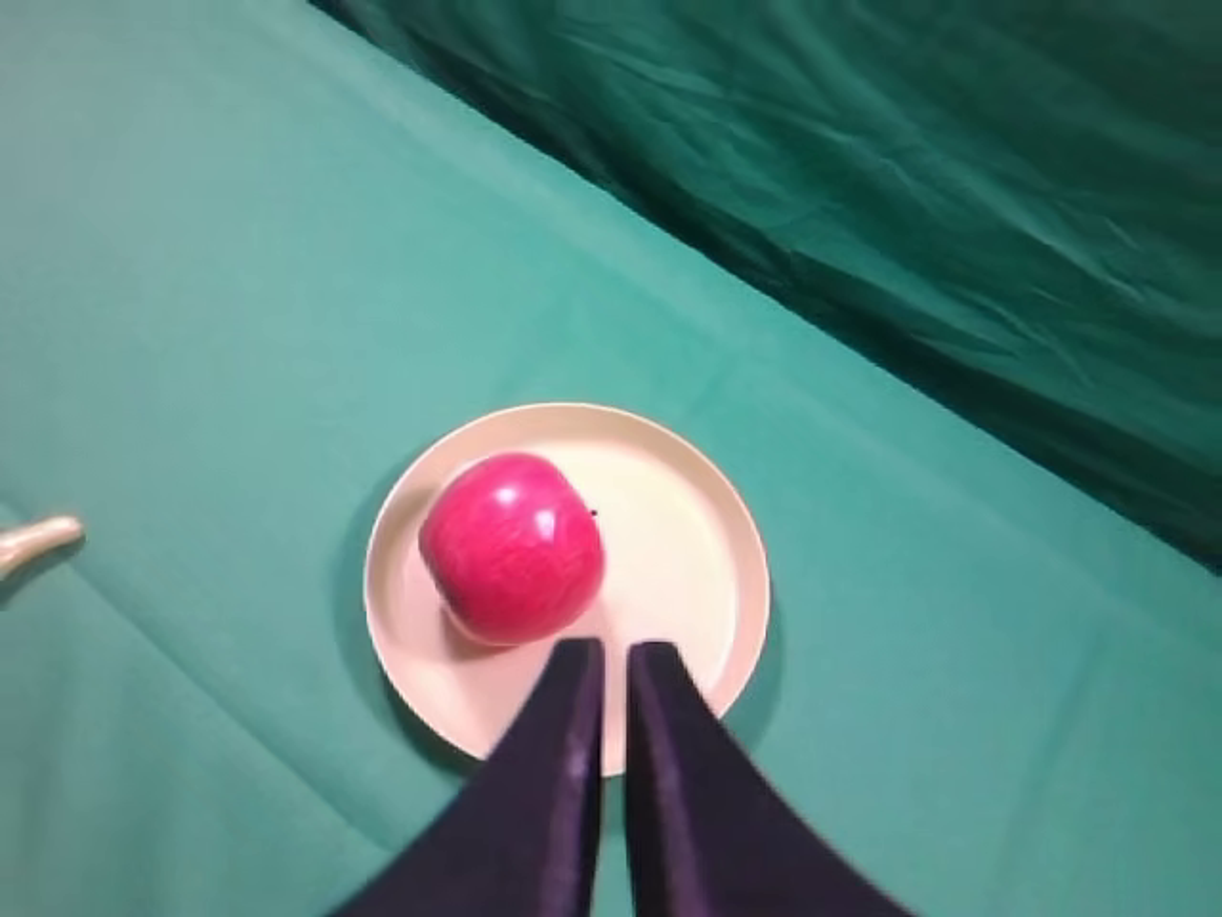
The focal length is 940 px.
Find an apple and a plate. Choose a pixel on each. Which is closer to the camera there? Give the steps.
Apple: at (510, 543), depth ~ 35.9 cm
Plate: at (684, 583), depth ~ 44.7 cm
Compare the depths: 35.9 < 44.7
Answer: apple
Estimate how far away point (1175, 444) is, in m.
0.500
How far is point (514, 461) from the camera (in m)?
0.380
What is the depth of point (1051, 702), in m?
0.444
